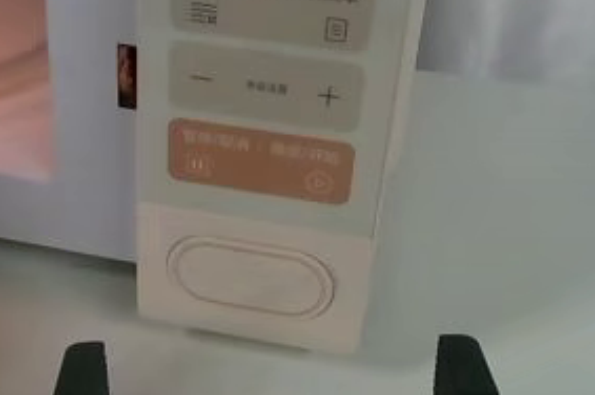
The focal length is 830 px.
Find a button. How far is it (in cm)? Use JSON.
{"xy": [249, 276], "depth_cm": 28.1}
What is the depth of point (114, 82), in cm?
28.5
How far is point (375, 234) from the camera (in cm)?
26.4
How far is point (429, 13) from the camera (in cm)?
61.1
